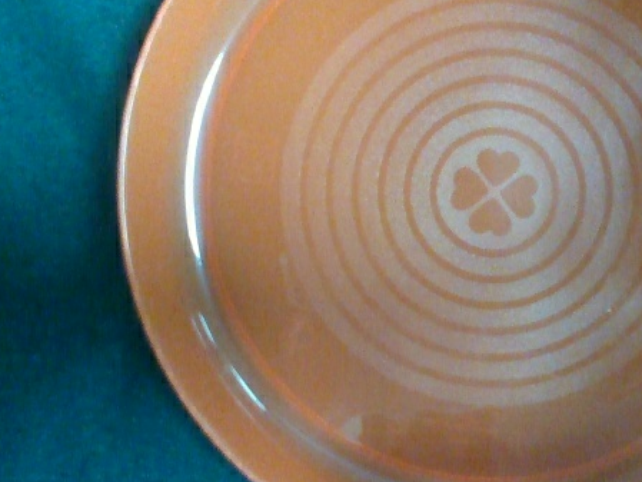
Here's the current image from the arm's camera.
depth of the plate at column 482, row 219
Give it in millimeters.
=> 226
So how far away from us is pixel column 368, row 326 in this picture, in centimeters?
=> 22.8
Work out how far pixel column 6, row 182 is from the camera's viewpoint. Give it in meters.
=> 0.235
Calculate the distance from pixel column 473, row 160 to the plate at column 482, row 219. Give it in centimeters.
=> 1.6
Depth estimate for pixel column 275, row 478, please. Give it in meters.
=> 0.215
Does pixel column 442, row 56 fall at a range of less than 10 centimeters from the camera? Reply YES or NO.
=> NO
